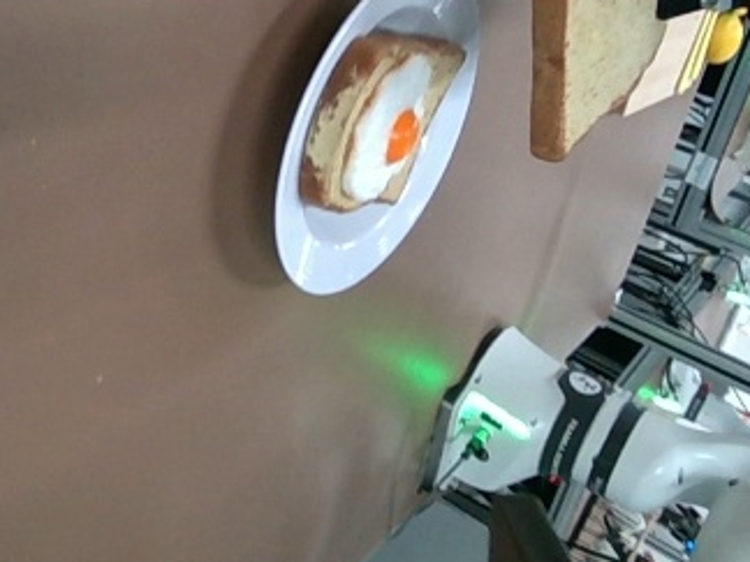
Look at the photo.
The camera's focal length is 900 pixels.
Would light from a torch held at the fried egg seen at x=392, y=130 have to travel right or left across the picture to reach the toast slice seen at x=596, y=28?
[a] left
[b] right
-> b
If the image were rotated 180 degrees in its own plane, which side of the toast slice seen at x=596, y=28 would the fried egg seen at x=392, y=130 be on, right or left?
[a] left
[b] right
-> b
